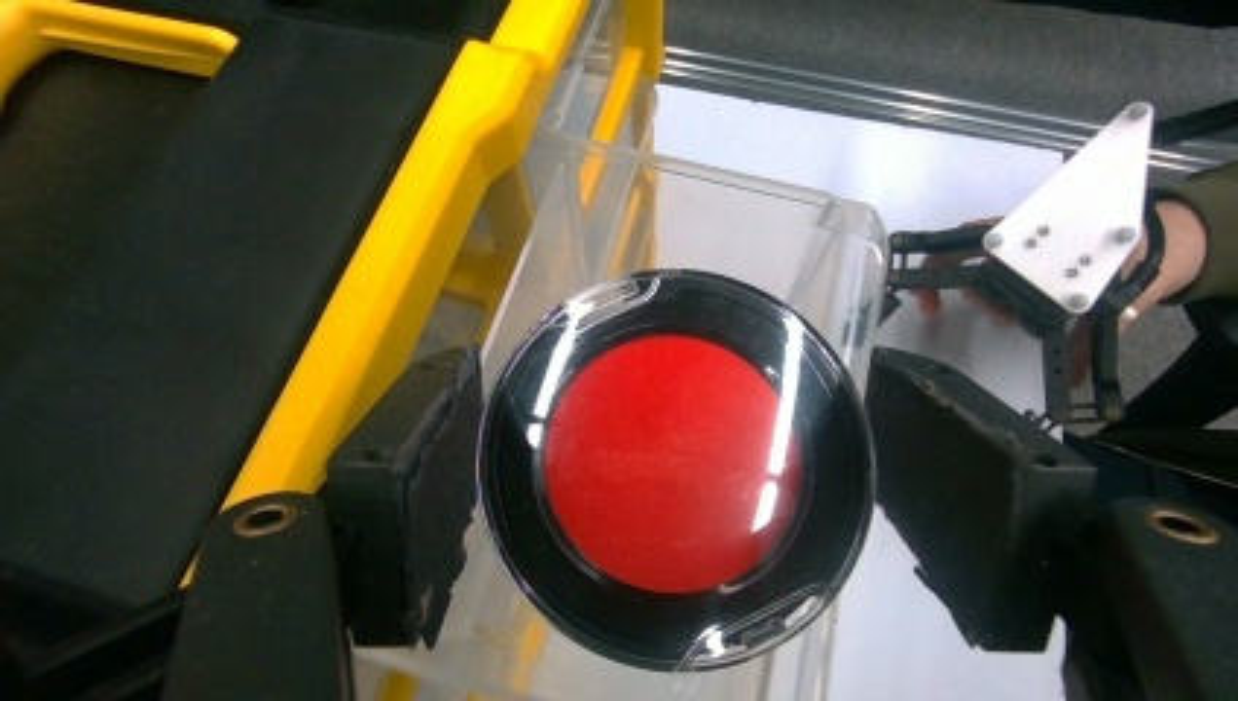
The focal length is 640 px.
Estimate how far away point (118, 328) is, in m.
0.11
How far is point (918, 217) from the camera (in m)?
0.48
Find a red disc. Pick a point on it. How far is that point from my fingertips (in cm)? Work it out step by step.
Where the fingertips would meet: at (673, 393), depth ~ 11.4 cm
Red disc: at (673, 471), depth ~ 8.3 cm
Ahead = object depth - fingertip depth = 8.3 - 11.4 = -3.1 cm
Right of the fingertips ~ -0.3 cm
Down from the fingertips ~ 0.8 cm
Straight-line distance = sqrt(ahead**2 + right**2 + down**2) = sqrt((-3.1)**2 + (-0.3)**2 + 0.8**2) = 3.2 cm
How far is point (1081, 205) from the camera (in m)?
0.28
